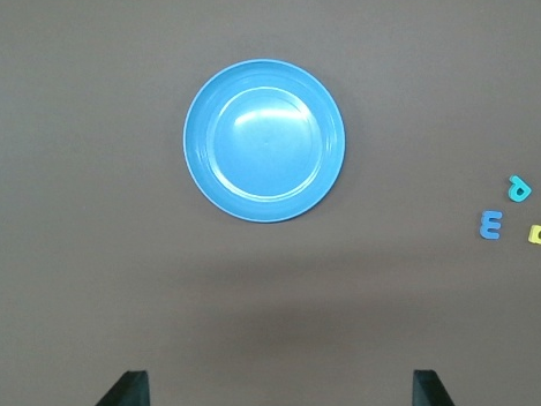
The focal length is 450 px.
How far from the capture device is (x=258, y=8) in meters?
0.558

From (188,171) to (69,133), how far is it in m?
0.158

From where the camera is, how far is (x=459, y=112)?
0.549 metres

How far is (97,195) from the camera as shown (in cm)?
59.8

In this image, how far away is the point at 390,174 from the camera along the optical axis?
0.564 m

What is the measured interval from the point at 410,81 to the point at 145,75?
1.088 feet

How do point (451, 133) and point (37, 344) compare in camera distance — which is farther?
point (37, 344)

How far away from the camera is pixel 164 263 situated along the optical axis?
0.600 meters

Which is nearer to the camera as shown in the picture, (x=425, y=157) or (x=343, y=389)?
(x=425, y=157)

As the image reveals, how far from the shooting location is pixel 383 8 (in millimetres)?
545

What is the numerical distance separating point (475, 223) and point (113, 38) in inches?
20.33

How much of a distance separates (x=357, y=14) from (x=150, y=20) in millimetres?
256

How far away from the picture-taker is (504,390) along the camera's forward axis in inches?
22.81

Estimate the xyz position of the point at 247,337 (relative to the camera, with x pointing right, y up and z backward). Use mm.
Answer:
(-30, -180, -601)

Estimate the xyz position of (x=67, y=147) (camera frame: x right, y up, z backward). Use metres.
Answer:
(-0.258, 0.071, -0.595)

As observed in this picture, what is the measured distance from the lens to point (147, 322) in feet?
2.002

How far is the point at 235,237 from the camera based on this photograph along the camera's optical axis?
0.589 meters

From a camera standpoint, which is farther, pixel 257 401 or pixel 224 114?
pixel 257 401

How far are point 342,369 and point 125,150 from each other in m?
0.406

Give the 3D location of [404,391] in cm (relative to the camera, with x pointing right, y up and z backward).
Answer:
(18.3, -25.8, -59.1)

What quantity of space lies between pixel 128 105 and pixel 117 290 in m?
0.241
